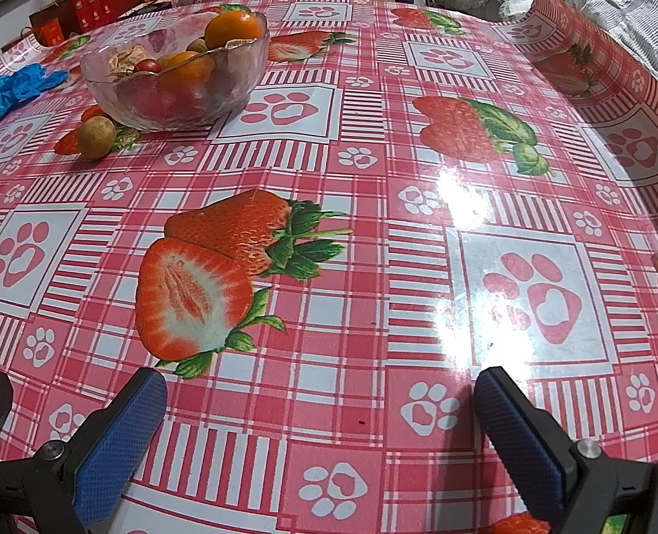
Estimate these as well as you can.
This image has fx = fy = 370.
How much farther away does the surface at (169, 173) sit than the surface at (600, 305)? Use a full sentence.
The depth gap between the surface at (600, 305) and the farther surface at (169, 173) is 45 mm.
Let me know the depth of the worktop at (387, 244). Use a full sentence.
The worktop at (387, 244) has a depth from the camera of 147 mm.
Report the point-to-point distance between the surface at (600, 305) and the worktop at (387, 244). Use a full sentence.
The vector from the surface at (600, 305) to the worktop at (387, 244) has a length of 103 mm.
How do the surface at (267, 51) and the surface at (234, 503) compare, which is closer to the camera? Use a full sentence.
Between the surface at (267, 51) and the surface at (234, 503), the one more in the foreground is the surface at (234, 503).
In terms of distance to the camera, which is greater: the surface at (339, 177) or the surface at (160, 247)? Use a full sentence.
Measured from the camera, the farther of the surface at (339, 177) and the surface at (160, 247) is the surface at (339, 177).
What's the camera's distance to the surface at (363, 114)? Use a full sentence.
From where the picture was taken, the surface at (363, 114) is about 207 mm away.
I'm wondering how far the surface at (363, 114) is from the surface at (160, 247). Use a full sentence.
The estimated distance from the surface at (363, 114) to the surface at (160, 247) is 140 mm.
